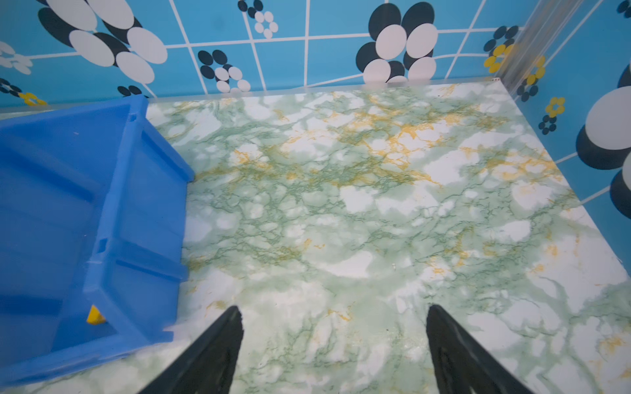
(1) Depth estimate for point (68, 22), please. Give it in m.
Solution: The camera is 0.344 m from point (68, 22).
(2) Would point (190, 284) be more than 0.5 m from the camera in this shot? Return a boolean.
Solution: false
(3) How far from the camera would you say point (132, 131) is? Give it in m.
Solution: 0.222 m or so.
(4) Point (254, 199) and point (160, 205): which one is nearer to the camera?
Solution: I'd say point (160, 205).
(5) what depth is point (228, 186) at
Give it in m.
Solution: It's 0.316 m away.
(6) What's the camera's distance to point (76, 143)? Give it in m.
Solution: Maybe 0.262 m.
